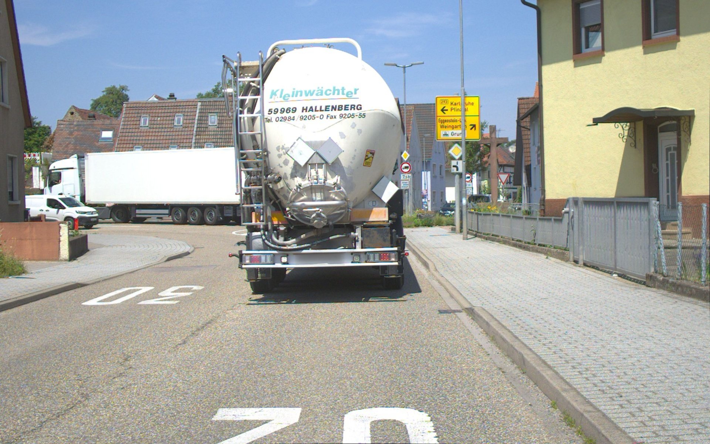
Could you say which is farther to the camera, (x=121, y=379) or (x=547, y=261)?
(x=547, y=261)

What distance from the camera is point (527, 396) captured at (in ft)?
32.0

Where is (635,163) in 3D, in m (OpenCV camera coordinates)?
(6.92, -1.31, 31.04)

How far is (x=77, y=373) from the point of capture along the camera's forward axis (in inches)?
442

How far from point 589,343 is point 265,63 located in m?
8.07

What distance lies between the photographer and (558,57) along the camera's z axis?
111ft

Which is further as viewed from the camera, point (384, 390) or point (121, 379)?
point (121, 379)

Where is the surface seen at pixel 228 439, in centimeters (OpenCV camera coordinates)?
(-79, 141, 809)

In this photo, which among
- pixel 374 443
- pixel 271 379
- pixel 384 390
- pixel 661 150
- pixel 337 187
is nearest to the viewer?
pixel 374 443

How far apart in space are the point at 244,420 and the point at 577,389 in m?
2.44

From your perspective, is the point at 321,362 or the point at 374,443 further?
the point at 321,362

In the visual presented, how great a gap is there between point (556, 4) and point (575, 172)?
4.56m

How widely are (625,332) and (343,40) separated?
7.53m

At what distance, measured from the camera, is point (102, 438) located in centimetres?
808

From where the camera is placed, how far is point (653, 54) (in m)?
30.2

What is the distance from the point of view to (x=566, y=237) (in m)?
26.2

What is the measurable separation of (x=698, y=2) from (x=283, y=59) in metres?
13.9

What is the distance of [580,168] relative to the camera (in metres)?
33.2

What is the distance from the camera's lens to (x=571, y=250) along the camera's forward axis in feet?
85.8

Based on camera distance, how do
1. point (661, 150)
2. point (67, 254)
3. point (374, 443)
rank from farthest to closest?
point (67, 254) → point (661, 150) → point (374, 443)

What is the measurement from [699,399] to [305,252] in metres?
9.81

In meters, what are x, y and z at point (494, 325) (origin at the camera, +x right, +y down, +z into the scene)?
(1.58, 1.20, 14.19)

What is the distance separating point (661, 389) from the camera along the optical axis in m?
8.98
